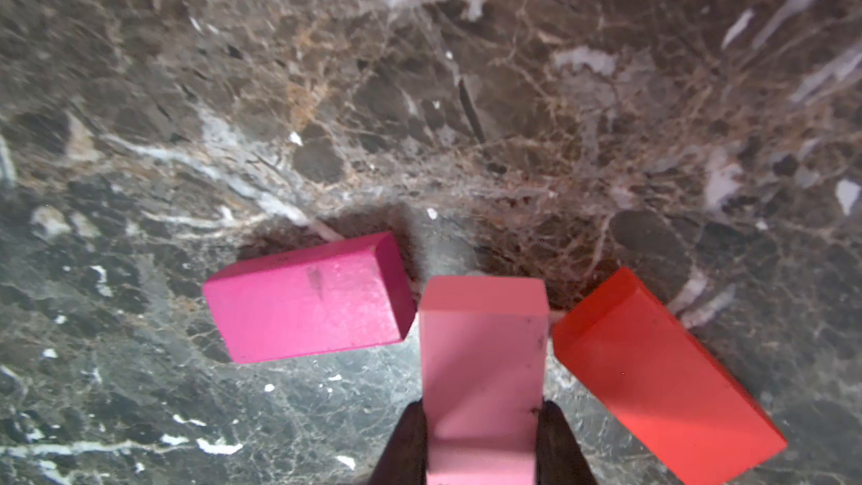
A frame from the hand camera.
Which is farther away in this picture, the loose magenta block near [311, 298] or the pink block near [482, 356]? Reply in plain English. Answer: The loose magenta block is deeper.
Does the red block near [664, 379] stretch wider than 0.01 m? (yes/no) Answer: Yes.
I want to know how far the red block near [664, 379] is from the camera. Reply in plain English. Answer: Roughly 0.096 m.
